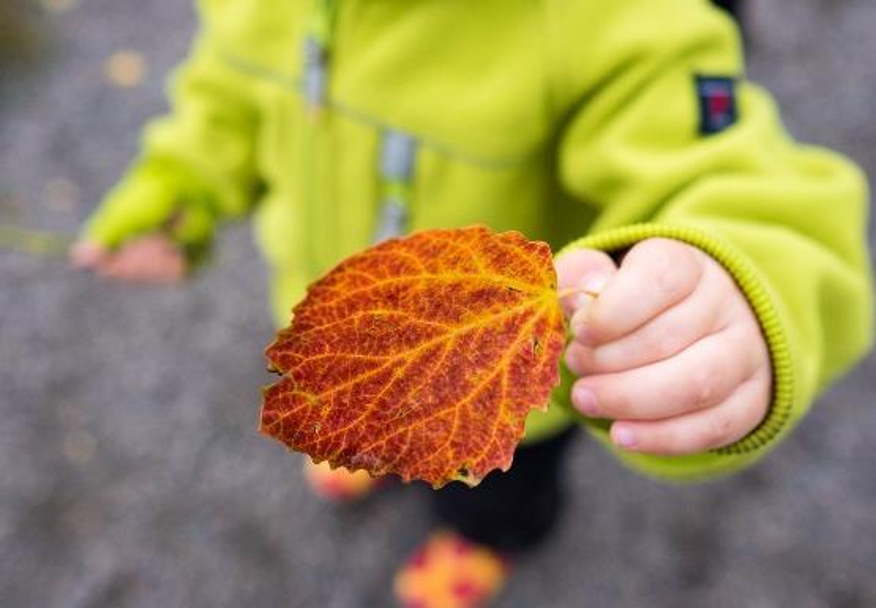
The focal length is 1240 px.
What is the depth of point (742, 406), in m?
0.36
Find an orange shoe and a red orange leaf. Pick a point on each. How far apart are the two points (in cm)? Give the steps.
Orange shoe: pixel (450, 574), depth ≈ 71.4 cm
Red orange leaf: pixel (420, 357), depth ≈ 30.5 cm
Offset in the image plane ≈ 14.2 cm
Depth offset = 71.4 - 30.5 = 40.9 cm
Total distance = sqrt(offset in the image plane^2 + depth offset^2) = sqrt(14.2^2 + 40.9^2) = 43.3 cm
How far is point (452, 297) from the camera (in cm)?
30.6
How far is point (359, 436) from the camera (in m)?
0.30
